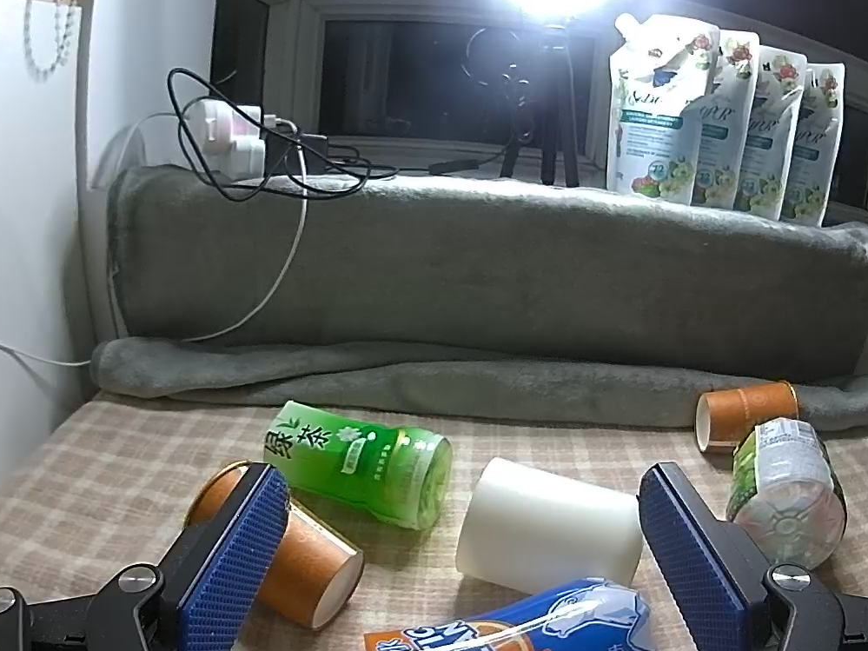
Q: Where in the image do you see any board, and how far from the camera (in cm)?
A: I don't see any board in this image.
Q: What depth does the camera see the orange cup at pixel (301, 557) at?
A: Close to 23.5 cm.
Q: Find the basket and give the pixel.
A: No basket in view, so I can't say.
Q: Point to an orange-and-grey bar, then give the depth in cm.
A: I don't see the orange-and-grey bar anywhere in the frame.
